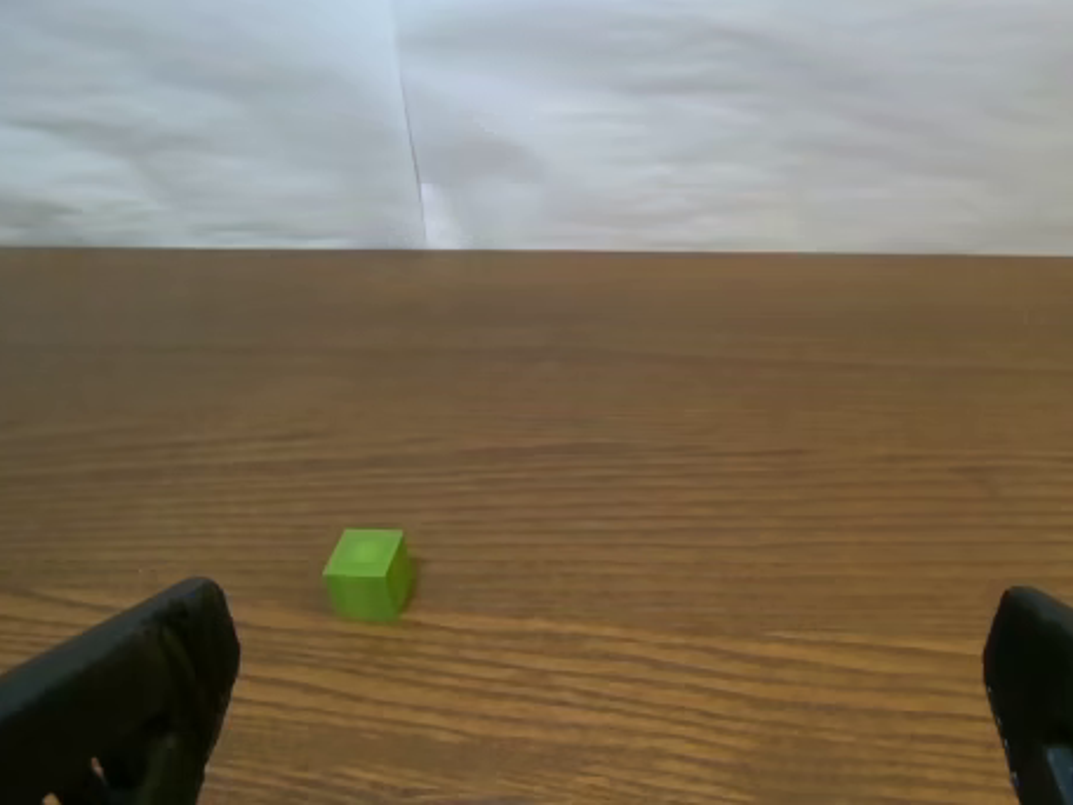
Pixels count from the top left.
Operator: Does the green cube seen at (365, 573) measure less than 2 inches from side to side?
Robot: yes
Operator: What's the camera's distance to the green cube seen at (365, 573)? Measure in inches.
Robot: 12.2 inches
